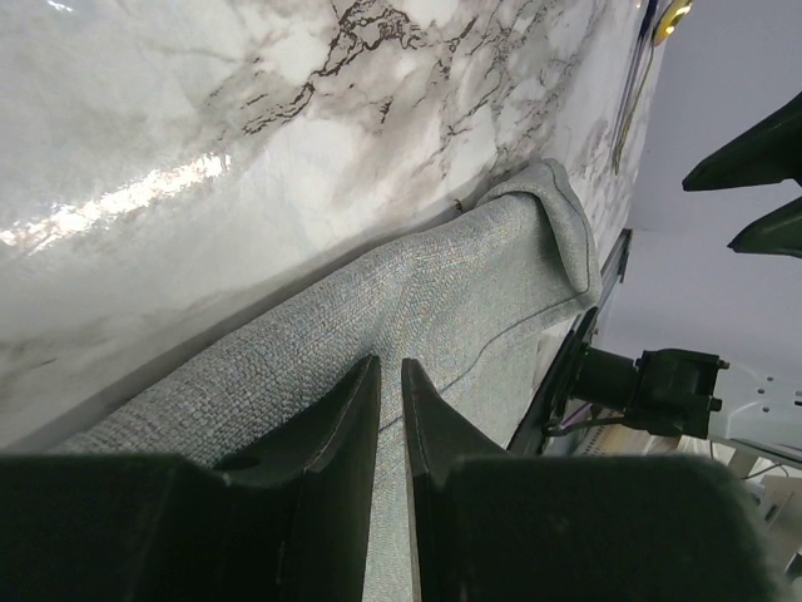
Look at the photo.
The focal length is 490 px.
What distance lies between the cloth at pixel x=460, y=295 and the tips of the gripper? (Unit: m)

Close to 0.050 m.

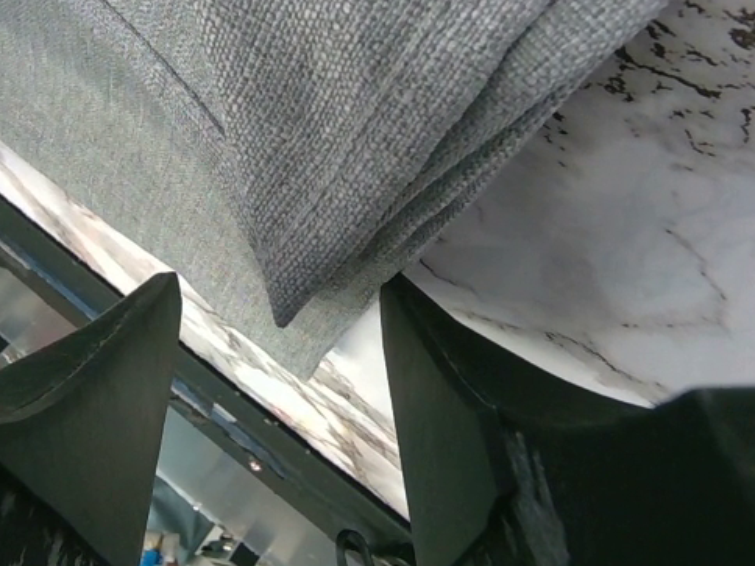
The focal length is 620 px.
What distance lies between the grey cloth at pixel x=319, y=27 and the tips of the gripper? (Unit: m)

Close to 0.076 m.

